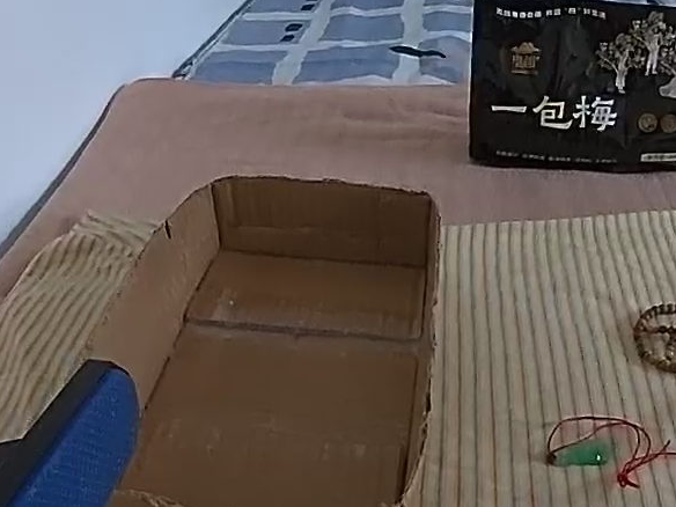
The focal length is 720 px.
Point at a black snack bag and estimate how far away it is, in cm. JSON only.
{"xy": [600, 100], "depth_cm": 61.3}
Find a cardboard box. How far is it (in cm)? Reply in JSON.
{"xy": [285, 366], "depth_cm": 41.1}
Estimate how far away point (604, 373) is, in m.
0.410
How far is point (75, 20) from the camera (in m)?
0.643
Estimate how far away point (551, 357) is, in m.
0.425
